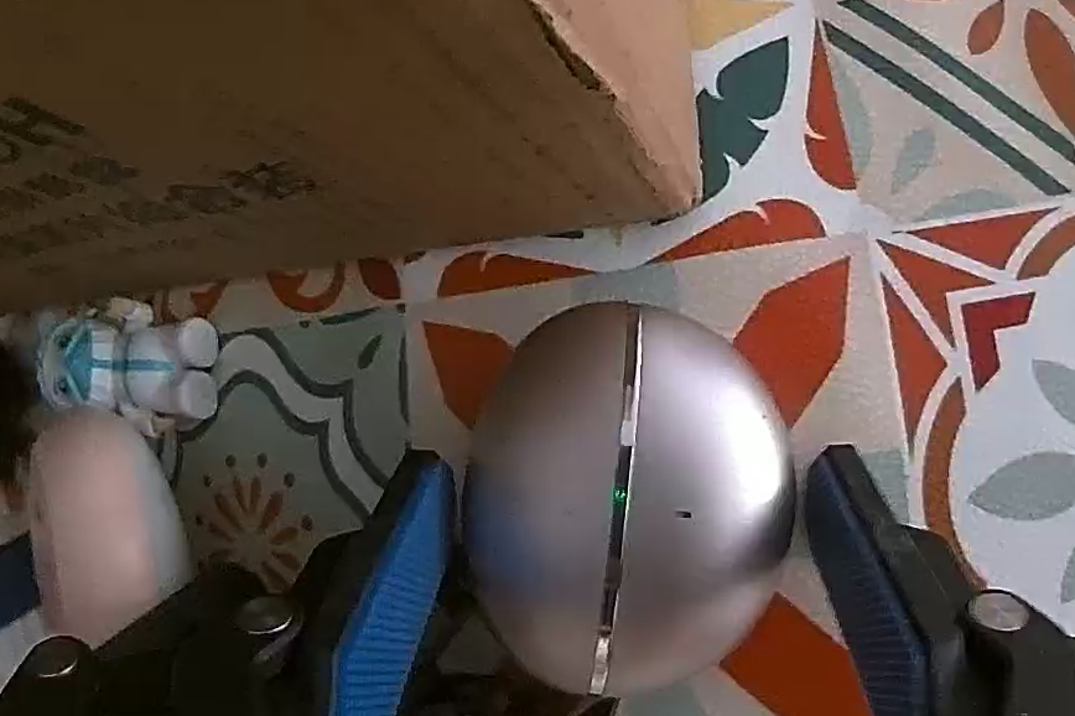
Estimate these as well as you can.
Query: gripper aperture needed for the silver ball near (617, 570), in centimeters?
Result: That'd be about 5.0 centimeters.
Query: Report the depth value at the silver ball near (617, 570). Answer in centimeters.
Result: Around 10.2 centimeters.
